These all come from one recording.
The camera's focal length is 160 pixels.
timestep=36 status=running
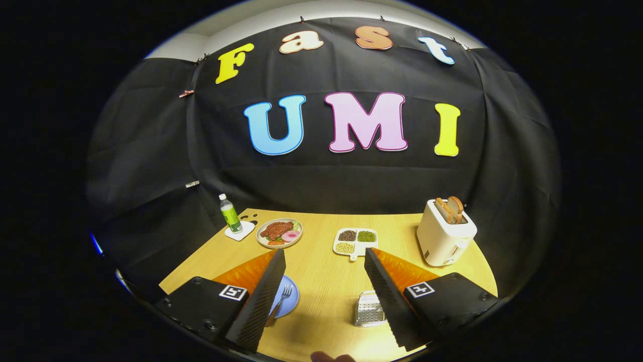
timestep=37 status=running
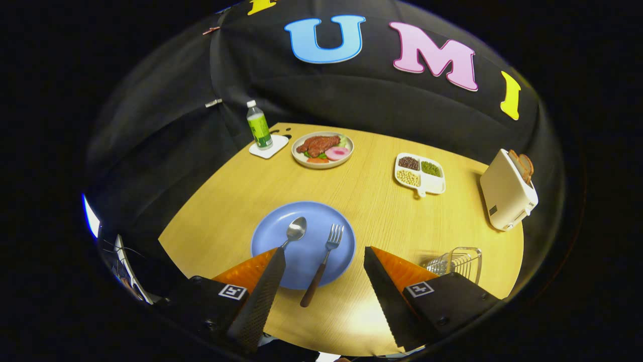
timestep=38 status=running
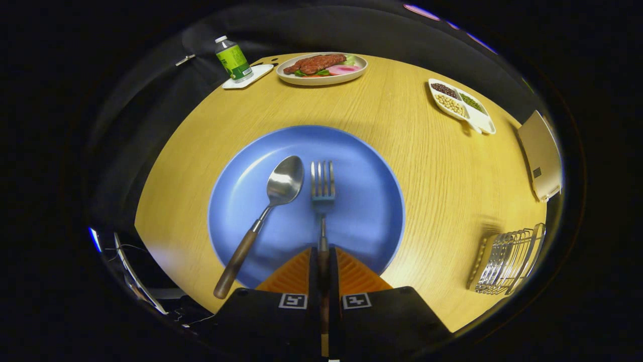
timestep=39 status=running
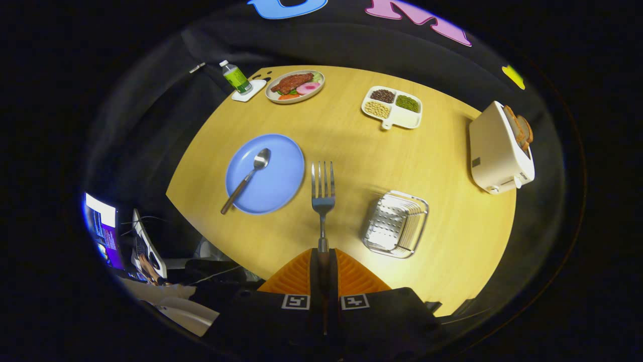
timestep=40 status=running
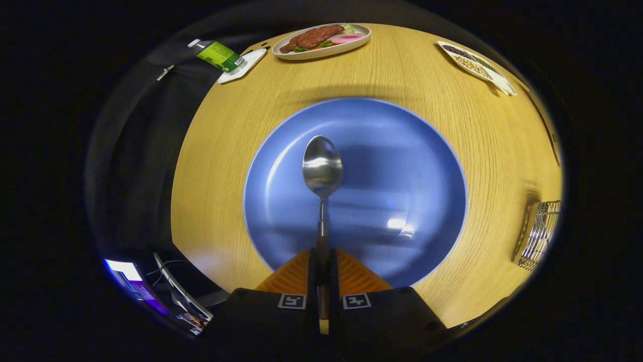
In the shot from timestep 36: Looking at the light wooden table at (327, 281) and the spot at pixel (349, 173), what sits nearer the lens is the light wooden table at (327, 281).
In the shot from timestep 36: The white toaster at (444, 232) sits 33.2 cm from the camera.
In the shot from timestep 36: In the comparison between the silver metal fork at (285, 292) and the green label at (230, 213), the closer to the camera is the silver metal fork.
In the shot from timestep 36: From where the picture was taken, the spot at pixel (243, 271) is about 9.4 cm away.
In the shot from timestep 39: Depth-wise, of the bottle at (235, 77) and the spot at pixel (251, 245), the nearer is the spot at pixel (251, 245).
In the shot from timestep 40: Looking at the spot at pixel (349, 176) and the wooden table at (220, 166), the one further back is the wooden table at (220, 166).
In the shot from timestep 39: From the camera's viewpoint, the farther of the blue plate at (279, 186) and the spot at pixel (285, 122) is the spot at pixel (285, 122).
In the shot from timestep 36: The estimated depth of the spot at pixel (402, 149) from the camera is 65.9 cm.
